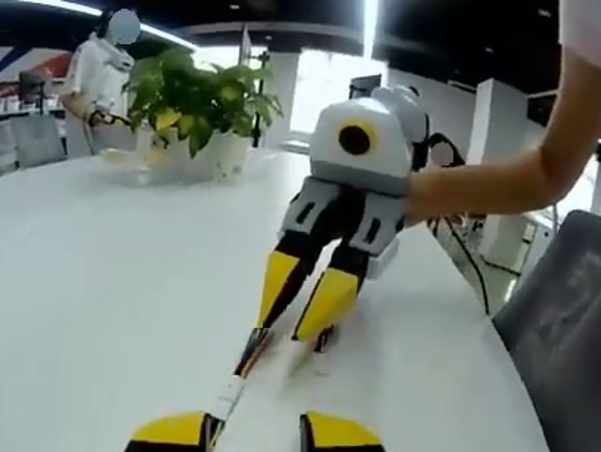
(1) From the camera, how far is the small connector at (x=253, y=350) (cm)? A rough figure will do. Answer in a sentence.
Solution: The small connector at (x=253, y=350) sits about 20 cm away.
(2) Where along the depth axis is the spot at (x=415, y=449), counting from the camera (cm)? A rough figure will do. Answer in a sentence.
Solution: It's 14 cm away.
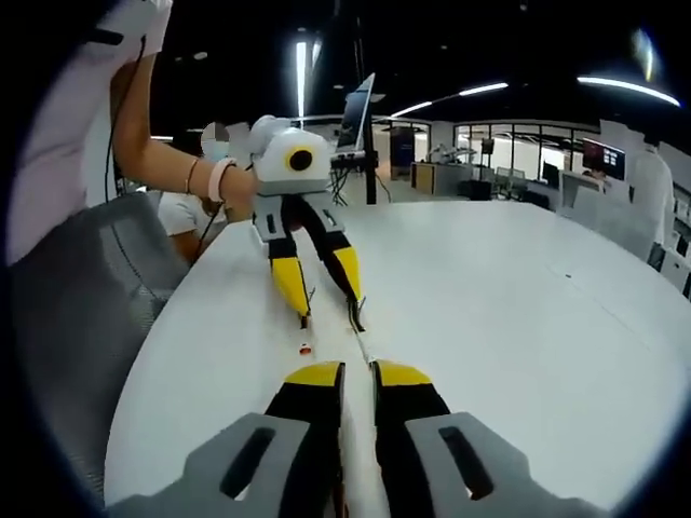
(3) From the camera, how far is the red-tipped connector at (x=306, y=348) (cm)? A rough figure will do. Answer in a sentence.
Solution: The red-tipped connector at (x=306, y=348) sits about 18 cm away.
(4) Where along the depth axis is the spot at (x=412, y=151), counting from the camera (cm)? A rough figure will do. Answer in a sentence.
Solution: It's 532 cm away.
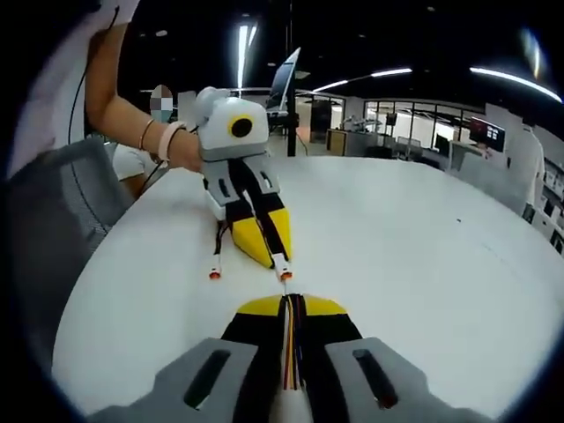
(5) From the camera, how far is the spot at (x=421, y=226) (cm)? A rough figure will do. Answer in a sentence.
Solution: The spot at (x=421, y=226) sits about 23 cm away.
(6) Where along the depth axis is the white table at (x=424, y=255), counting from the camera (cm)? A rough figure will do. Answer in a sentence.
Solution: It's 17 cm away.
